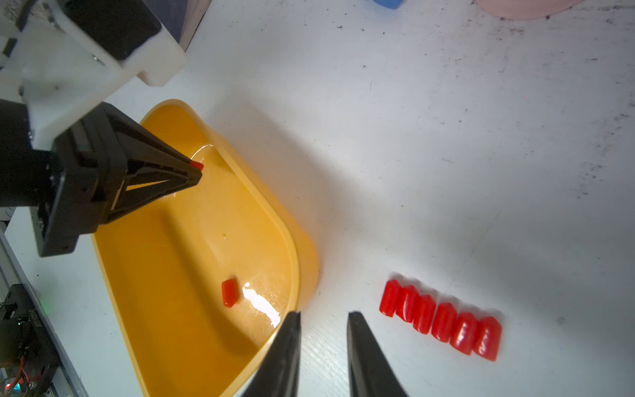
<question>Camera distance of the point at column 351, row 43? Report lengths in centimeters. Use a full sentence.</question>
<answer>From the lens, the point at column 351, row 43 is about 23.1 centimeters away.</answer>
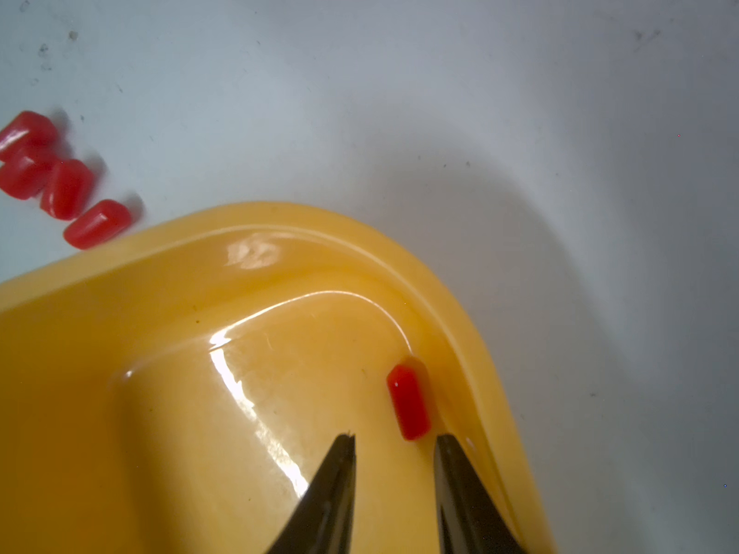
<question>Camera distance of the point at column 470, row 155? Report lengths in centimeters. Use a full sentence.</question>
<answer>From the lens, the point at column 470, row 155 is about 12.2 centimeters away.</answer>
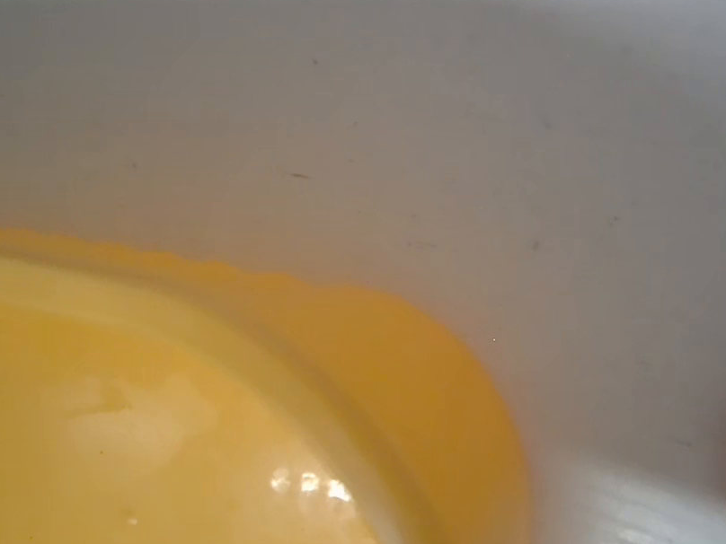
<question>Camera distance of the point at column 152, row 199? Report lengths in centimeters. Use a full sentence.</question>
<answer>From the lens, the point at column 152, row 199 is about 16.0 centimeters away.</answer>
